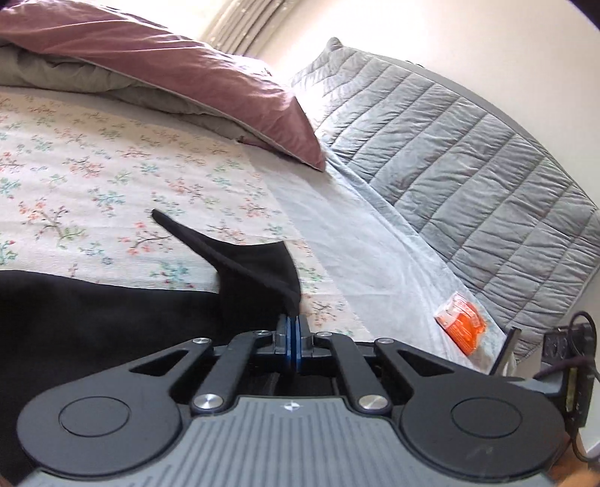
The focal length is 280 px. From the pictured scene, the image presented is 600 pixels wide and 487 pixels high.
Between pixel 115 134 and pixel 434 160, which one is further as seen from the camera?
pixel 434 160

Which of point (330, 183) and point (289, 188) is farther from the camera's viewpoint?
point (330, 183)

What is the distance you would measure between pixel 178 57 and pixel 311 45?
1.580 metres

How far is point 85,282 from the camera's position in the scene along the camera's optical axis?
0.164 metres

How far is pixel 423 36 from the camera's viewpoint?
0.963 m

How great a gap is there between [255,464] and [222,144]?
0.623 meters

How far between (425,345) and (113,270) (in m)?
0.447

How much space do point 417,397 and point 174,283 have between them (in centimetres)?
21.3

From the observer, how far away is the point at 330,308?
34.1 centimetres

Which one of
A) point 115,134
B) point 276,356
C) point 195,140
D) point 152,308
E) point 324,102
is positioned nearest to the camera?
point 276,356

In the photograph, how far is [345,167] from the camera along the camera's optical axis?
1.048 m

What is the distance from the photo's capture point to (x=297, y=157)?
2.712 ft

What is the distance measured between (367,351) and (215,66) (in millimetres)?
689

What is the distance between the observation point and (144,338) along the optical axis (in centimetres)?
16.0

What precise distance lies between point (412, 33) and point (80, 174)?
5.139 ft

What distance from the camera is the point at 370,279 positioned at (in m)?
0.489

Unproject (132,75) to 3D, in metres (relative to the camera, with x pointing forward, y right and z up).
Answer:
(0.411, -0.330, 0.369)

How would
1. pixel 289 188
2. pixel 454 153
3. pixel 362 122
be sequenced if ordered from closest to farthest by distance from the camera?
pixel 289 188, pixel 454 153, pixel 362 122

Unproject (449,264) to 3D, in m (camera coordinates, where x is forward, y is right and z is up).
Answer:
(0.714, 0.448, -0.024)

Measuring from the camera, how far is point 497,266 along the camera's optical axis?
0.611 meters

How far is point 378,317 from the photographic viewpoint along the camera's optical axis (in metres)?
0.398

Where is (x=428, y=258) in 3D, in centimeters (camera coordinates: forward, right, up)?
(75.0, 39.4, -0.7)

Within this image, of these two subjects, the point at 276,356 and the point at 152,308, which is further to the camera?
the point at 152,308
